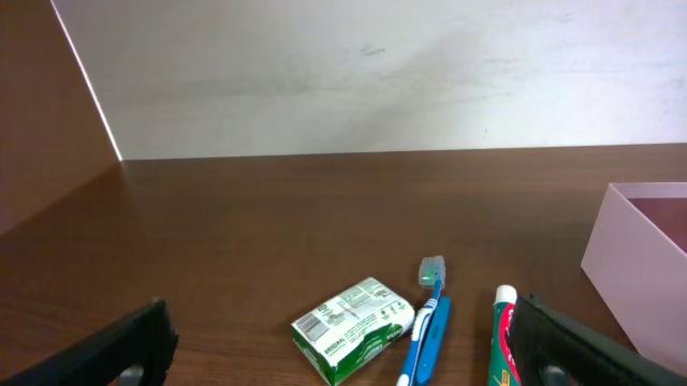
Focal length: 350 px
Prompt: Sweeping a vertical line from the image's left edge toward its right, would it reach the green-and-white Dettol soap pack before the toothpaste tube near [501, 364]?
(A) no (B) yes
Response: (B) yes

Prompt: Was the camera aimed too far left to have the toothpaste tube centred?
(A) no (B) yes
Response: (B) yes

